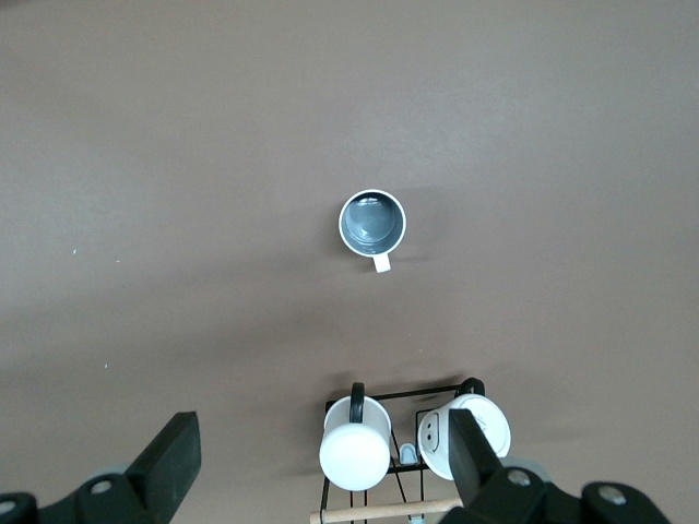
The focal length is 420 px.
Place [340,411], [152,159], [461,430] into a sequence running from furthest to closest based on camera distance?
[152,159] → [340,411] → [461,430]

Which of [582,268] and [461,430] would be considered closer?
[461,430]

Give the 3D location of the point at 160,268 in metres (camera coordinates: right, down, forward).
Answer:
(-0.290, 0.006, 0.634)

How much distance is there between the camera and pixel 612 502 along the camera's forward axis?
92 mm

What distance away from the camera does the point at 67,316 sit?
2.143 ft

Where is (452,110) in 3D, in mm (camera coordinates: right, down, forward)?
(138, -210, 579)

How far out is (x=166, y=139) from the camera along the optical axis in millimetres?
600

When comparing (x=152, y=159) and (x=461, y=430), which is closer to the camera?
(x=461, y=430)

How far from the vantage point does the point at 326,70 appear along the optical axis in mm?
575

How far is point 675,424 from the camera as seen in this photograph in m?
0.647

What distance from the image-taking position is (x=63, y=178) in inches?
24.23

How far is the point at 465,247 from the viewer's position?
61.2 cm

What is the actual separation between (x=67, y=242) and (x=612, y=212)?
2.629ft

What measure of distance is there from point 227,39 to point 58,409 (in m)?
0.636

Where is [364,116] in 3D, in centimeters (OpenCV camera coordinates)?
(1.7, -20.4, 58.5)

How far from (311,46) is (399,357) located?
463mm

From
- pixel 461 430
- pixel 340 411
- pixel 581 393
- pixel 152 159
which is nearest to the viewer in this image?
pixel 461 430

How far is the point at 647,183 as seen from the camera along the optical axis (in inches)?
23.07

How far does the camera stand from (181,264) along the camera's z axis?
63.2 cm

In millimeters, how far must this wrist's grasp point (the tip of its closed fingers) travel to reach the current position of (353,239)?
442

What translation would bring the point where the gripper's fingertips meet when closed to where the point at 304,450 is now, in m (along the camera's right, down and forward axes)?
(-0.067, 0.242, 0.516)

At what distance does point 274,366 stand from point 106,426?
0.303 meters

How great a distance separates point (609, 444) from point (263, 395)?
1.805 feet

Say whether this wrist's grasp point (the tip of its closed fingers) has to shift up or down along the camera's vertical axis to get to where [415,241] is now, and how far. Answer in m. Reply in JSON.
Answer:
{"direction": "up", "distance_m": 0.091}

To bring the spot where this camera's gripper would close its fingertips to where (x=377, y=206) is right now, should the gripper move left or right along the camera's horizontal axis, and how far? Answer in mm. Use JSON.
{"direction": "right", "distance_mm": 46}

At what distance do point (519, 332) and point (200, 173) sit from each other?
0.524 m
